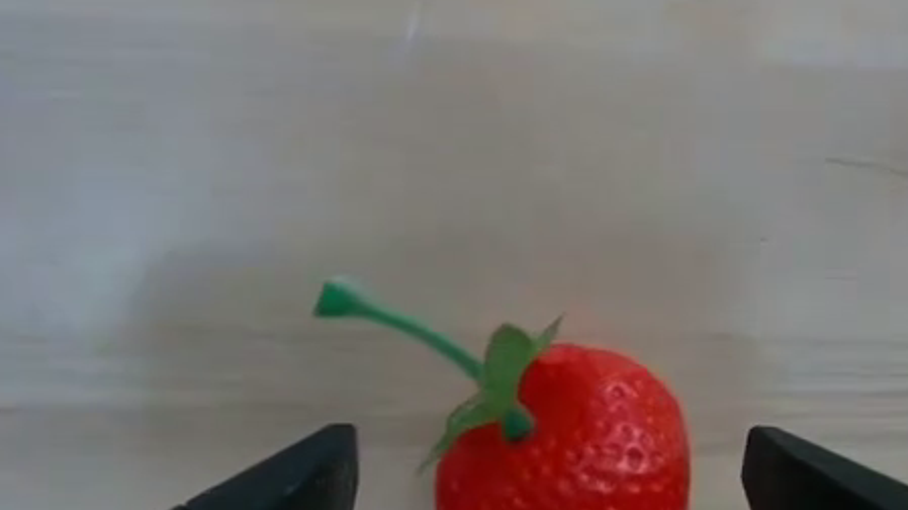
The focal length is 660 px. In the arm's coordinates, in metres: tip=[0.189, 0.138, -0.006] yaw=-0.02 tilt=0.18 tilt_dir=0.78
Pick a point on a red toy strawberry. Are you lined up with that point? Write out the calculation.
Red toy strawberry: at (563, 450)
Going straight down, the gripper lands at: (567, 460)
Offset right in the picture ≈ -0.002 m
Offset up in the picture ≈ 0.005 m
Picture right, in the arm's axes = (cos(yaw), sin(yaw)) = (cos(-0.02), sin(-0.02)) = (1.000, -0.020)
Picture up, in the arm's axes = (-sin(yaw), cos(yaw)) = (0.020, 1.000)
Move = offset right × picture right + offset up × picture up = -0.002 × (1.000, -0.020) + 0.005 × (0.020, 1.000) = (-0.002, 0.005) m
Goal = tip + move = (0.189, 0.138) + (-0.002, 0.005) = (0.187, 0.143) m
Distance to move = √((-0.002)² + 0.005²) = 0.005 m
Lined up (within 0.02 m)? 0.005 < 0.02, so yes
